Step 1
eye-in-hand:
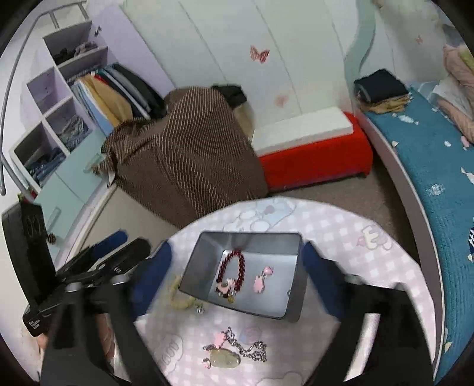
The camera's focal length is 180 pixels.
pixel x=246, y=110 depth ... 1.182 m
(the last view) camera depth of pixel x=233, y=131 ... 0.862 m
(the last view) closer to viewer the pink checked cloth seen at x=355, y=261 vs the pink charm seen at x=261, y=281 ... the pink checked cloth
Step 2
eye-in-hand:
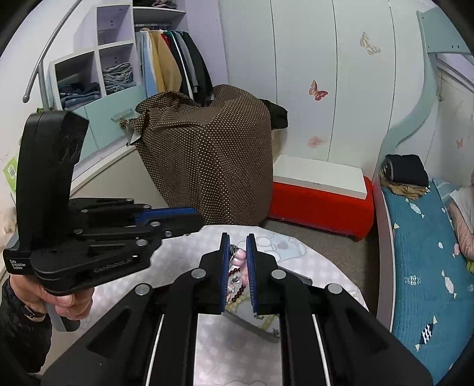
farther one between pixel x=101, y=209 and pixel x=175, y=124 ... pixel x=175, y=124
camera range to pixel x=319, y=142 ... 1.136 m
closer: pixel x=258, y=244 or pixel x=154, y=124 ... pixel x=258, y=244
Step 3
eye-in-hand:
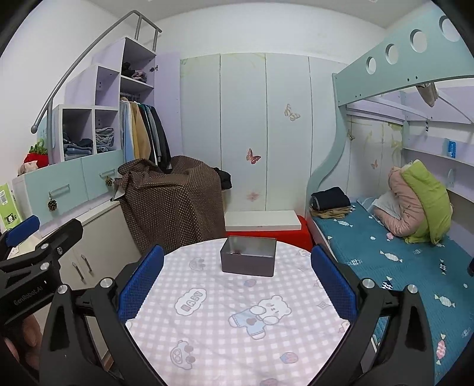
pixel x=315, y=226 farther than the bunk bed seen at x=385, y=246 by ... 0.472 m
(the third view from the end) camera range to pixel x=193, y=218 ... 0.838 m
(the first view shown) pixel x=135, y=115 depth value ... 0.910 m
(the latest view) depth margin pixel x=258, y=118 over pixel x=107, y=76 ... 0.597 m
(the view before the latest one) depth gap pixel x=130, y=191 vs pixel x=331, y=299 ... 0.750 m
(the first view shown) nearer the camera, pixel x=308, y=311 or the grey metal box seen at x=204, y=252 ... pixel x=308, y=311
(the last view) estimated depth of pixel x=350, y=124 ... 1.336 m
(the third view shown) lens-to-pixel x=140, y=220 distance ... 0.971 m
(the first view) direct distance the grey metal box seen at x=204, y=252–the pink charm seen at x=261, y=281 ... 0.090 m
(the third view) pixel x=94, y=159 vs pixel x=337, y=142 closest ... pixel x=94, y=159
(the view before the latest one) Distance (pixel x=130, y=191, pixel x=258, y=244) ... 0.742 m
